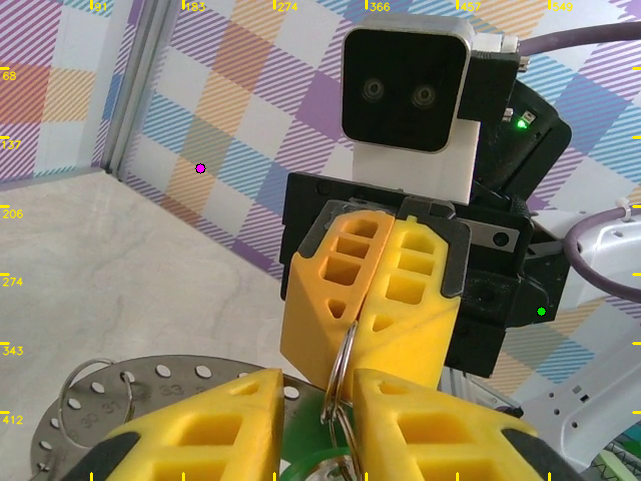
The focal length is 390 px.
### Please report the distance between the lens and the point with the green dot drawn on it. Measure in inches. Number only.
10

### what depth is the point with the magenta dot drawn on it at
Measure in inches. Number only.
30

